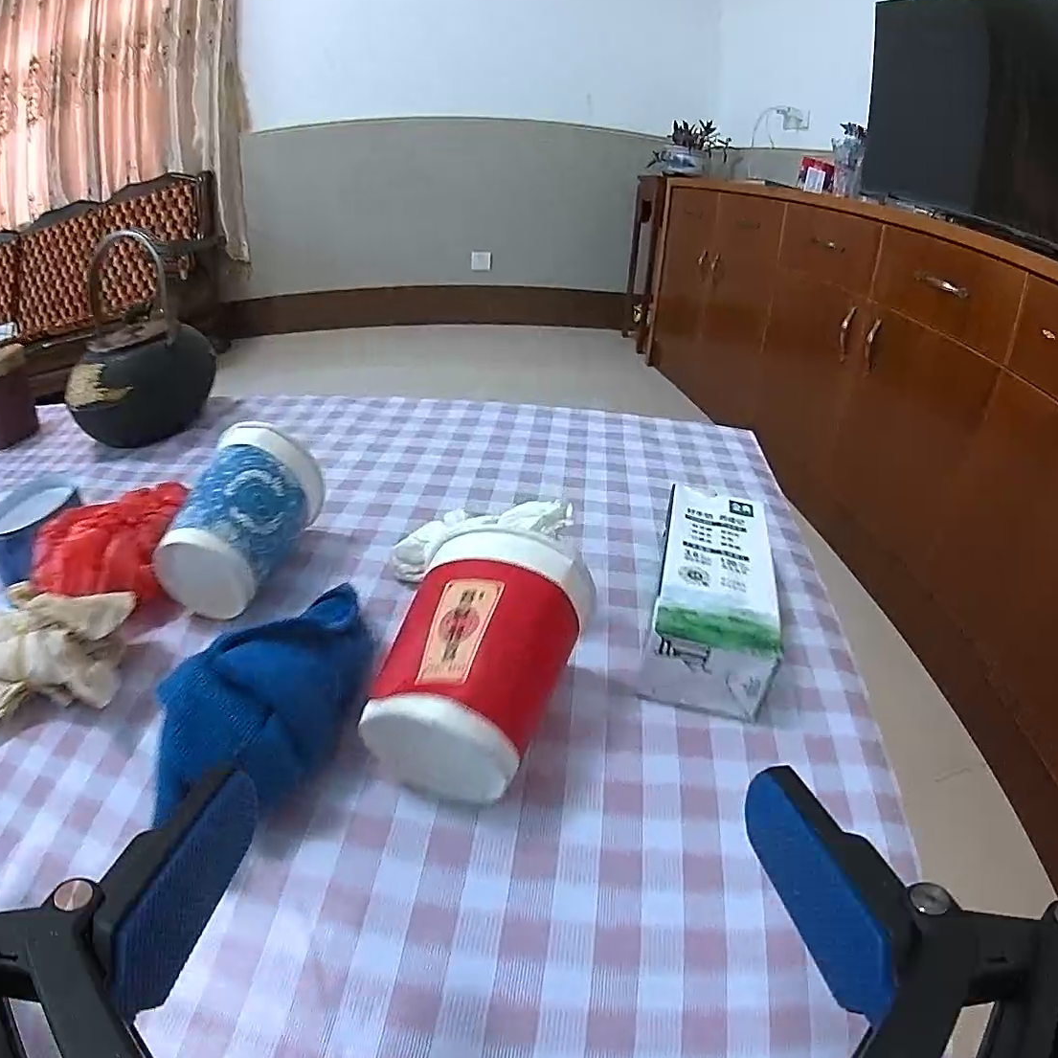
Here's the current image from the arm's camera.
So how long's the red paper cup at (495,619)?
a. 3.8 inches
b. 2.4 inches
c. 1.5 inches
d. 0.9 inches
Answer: a
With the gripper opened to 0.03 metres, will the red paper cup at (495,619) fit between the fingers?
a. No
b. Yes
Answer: a
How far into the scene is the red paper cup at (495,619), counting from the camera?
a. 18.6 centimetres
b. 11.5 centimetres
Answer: a
